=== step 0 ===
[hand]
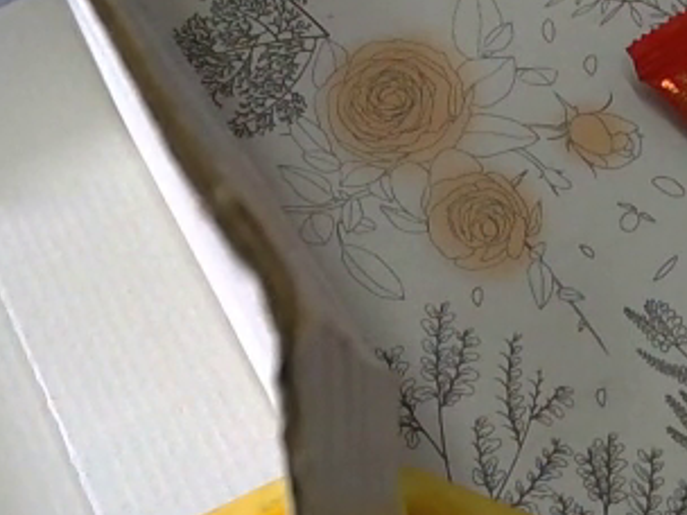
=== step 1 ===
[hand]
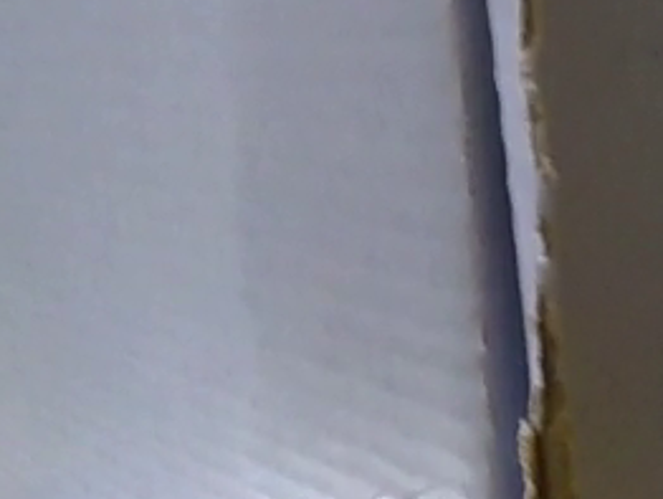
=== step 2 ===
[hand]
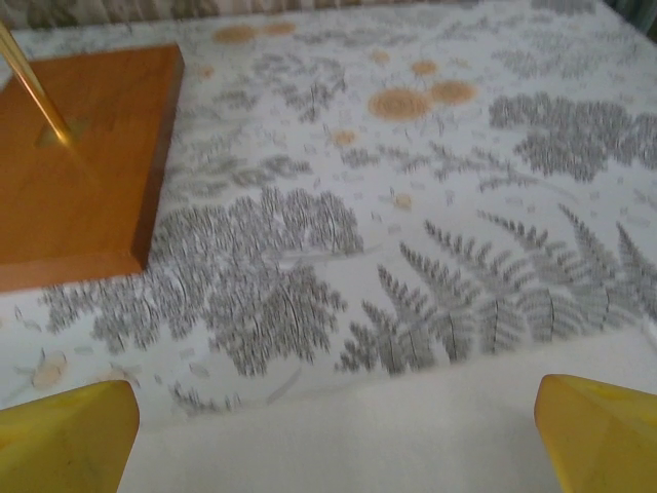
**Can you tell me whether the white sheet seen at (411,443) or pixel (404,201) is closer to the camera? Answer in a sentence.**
In this photo, of the white sheet seen at (411,443) and pixel (404,201), the one closer to the camera is the white sheet seen at (411,443).

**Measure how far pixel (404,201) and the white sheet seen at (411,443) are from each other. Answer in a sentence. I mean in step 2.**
The segment joining pixel (404,201) and the white sheet seen at (411,443) has a length of 12.1 centimetres.

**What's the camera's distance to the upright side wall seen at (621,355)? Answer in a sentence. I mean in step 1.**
Along the camera's viewing axis, the upright side wall seen at (621,355) is 8.8 centimetres out.

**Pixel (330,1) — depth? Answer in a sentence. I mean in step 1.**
The camera sees pixel (330,1) at a depth of 9.1 centimetres.

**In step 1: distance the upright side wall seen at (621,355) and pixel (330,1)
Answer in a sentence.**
The distance of the upright side wall seen at (621,355) from pixel (330,1) is about 4.1 centimetres.

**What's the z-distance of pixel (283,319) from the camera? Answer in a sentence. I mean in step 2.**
The depth of pixel (283,319) is 17.6 centimetres.

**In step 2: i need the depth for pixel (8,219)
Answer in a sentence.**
Judging by eye, pixel (8,219) is 19.8 centimetres from the camera.

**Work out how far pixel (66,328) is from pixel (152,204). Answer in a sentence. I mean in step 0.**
The straight-line distance between pixel (66,328) and pixel (152,204) is 3.9 centimetres.

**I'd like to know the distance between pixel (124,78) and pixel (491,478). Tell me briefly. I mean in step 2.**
Straight-line distance, pixel (124,78) to pixel (491,478): 31.7 centimetres.

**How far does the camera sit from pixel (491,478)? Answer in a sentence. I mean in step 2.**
The image puts pixel (491,478) at a depth of 13.5 centimetres.

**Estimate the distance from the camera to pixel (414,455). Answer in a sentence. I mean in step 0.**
The image puts pixel (414,455) at a depth of 21.4 centimetres.

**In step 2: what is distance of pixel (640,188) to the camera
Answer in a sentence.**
In camera coordinates, pixel (640,188) has a depth of 21.7 centimetres.

